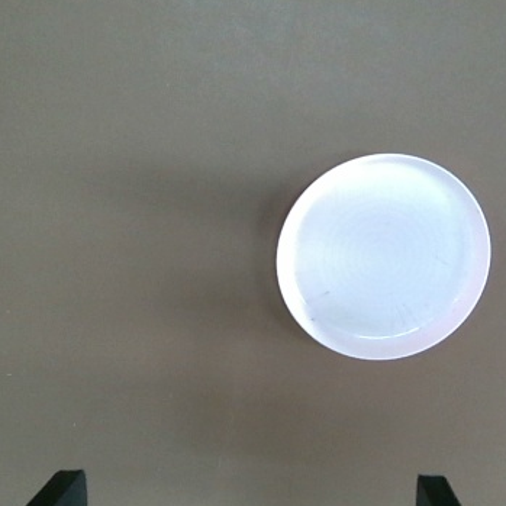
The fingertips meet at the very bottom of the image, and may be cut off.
In this wrist-cam shot, is the plate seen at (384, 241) right of the fingers? True or false?
True

Estimate depth: the plate. Measure in cm. Leave out the unit.
49.1

